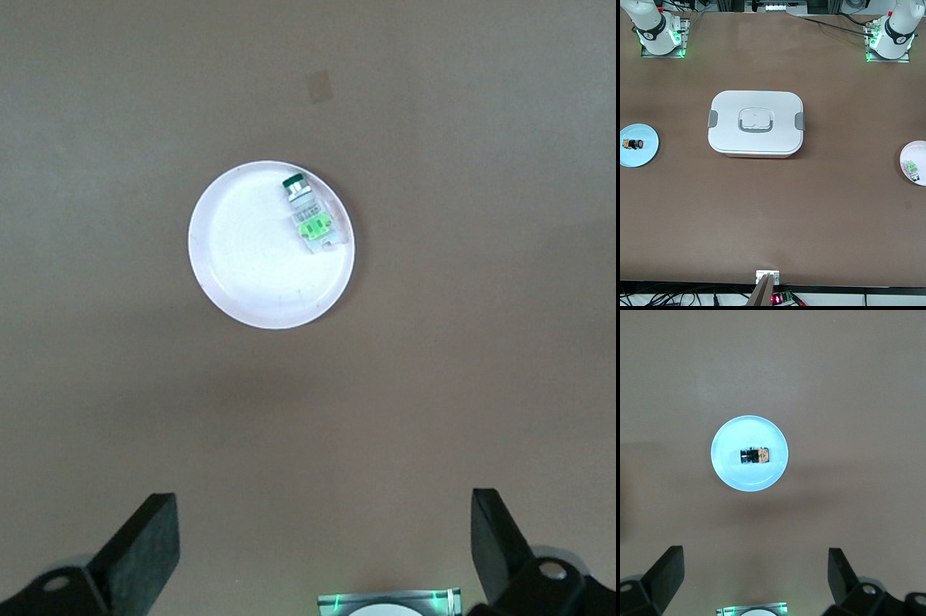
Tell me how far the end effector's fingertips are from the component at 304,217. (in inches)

Approx. 15.7 inches.

